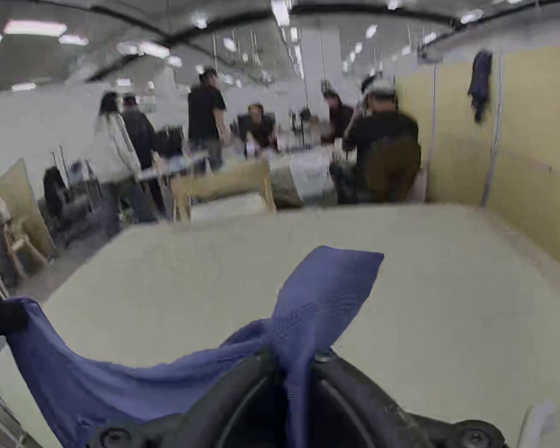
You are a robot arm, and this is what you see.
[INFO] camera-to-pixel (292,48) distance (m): 5.62
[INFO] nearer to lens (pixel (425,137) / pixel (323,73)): pixel (425,137)
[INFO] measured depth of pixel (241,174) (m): 1.19
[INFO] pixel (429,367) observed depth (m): 0.36
